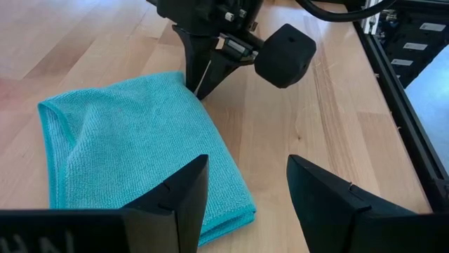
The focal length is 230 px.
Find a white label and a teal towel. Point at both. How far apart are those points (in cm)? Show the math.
White label: pixel (431, 27), depth ≈ 46.5 cm
Teal towel: pixel (128, 129), depth ≈ 24.8 cm
Gap across the image ≈ 56.9 cm
Depth gap = 46.5 - 24.8 = 21.7 cm
Distance = √(gap across the image² + depth gap²) = √(56.9² + 21.7²) = 60.9 cm
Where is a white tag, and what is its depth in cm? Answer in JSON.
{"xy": [398, 62], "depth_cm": 53.1}
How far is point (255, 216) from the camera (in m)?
0.21
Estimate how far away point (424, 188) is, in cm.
23.4
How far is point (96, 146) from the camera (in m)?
0.23
